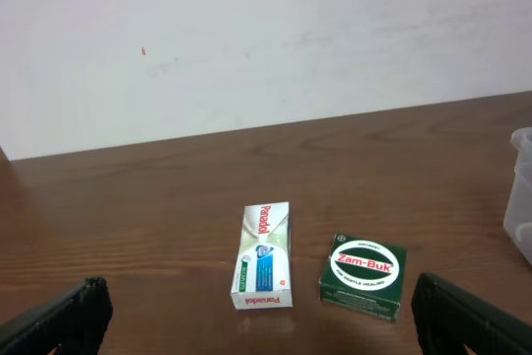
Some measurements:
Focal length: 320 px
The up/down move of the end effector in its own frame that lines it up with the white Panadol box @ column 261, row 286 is 0.127 metres down.
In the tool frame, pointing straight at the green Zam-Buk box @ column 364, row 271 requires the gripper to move down.
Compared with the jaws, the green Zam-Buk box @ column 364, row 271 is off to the right.
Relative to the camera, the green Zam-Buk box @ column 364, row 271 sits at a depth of 0.265 metres.
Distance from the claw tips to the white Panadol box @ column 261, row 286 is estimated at 0.181 metres.
